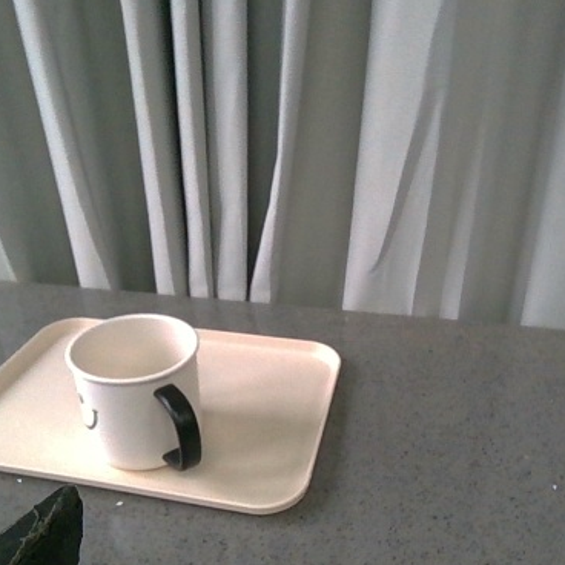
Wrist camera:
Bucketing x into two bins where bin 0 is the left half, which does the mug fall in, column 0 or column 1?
Column 0
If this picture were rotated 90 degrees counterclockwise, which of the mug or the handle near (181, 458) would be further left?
The mug
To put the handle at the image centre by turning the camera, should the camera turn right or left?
Left
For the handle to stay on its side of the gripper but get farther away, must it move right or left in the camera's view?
Left
